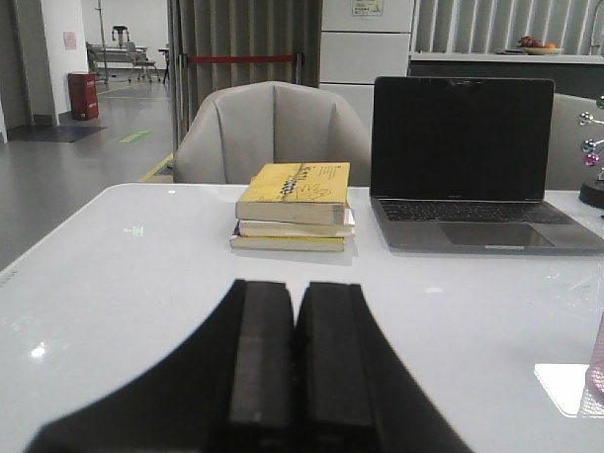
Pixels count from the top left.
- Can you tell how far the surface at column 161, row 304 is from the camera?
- ~0.52 metres
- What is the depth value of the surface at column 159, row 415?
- ~0.07 metres
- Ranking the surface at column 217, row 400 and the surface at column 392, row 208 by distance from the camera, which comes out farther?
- the surface at column 392, row 208
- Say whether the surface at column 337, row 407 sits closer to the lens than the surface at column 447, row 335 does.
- yep
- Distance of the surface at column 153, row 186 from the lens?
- ~0.89 metres
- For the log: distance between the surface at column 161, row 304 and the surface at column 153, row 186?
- ~0.43 metres
